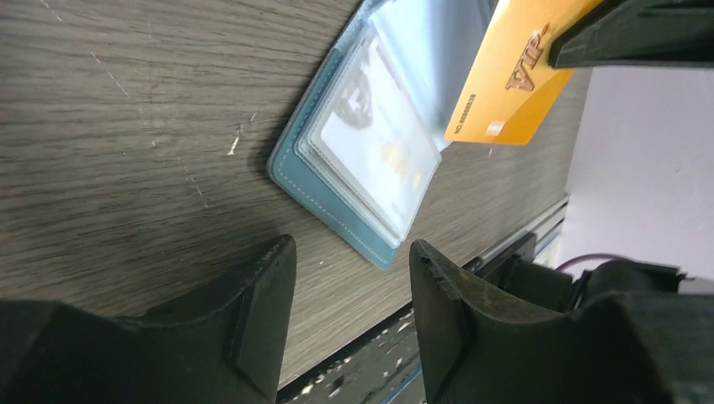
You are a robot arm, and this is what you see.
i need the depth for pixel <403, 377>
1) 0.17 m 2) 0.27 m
2
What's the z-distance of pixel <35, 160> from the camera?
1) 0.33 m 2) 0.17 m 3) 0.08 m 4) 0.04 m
3
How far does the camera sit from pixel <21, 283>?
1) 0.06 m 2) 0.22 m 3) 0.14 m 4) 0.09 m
4
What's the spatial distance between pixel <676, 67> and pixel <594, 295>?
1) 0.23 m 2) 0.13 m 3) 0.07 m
1
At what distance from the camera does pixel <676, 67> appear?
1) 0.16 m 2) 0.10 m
1
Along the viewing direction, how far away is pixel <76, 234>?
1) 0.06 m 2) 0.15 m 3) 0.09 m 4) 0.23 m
3
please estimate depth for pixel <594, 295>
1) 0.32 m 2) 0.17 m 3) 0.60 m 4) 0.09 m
1
